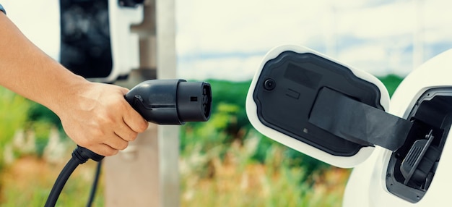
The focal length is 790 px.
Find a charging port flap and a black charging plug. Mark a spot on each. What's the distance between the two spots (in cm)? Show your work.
Charging port flap: pixel (305, 93), depth: about 97.6 cm
Black charging plug: pixel (171, 100), depth: about 106.3 cm
Gap in the image plane: about 17.2 cm
Depth gap = 106.3 - 97.6 = 8.7 cm
Total distance = sqrt(gap in the image plane^2 + depth gap^2) = sqrt(17.2^2 + 8.7^2) = 19.3 cm
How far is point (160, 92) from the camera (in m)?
1.070
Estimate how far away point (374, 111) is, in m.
0.947
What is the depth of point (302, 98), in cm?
97.7
